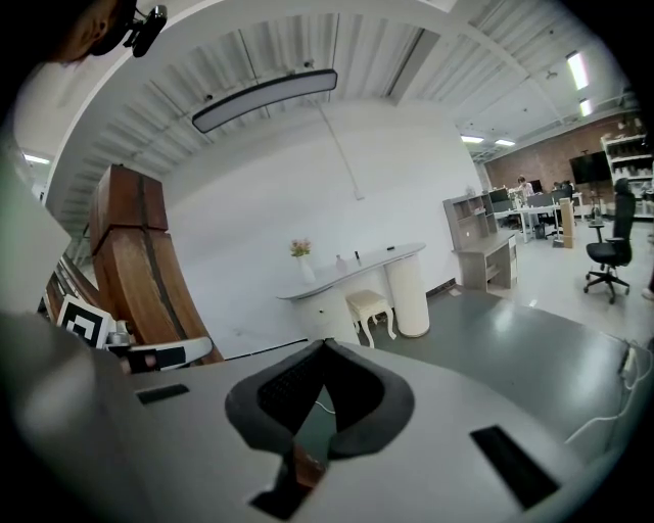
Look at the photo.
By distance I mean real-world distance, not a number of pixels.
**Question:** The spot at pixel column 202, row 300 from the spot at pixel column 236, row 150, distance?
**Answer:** about 1.72 m

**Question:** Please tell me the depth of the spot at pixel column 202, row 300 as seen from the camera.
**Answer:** about 1.44 m

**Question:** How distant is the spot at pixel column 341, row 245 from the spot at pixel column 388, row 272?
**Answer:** about 0.52 m

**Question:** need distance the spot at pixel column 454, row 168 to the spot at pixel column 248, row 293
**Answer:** about 2.86 m

